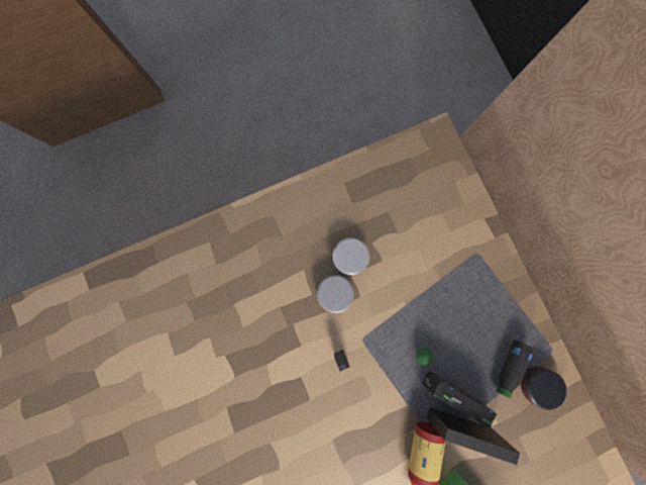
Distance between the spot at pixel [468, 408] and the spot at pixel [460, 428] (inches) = 1.7
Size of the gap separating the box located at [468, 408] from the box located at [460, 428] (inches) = 0.6
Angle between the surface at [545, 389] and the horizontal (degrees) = 0
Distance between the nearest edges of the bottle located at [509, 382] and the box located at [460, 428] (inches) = 3.1
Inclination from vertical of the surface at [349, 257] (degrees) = 90
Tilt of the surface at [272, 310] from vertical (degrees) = 90
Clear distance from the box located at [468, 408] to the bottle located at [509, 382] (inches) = 1.5
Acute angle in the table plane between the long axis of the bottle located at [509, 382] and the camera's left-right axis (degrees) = 63
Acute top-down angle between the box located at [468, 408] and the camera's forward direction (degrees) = 59
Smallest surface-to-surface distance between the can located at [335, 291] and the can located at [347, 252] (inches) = 0.3
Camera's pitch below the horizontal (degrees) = 84
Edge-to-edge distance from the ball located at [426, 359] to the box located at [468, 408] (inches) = 0.7
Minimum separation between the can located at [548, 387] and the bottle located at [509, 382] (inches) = 0.5
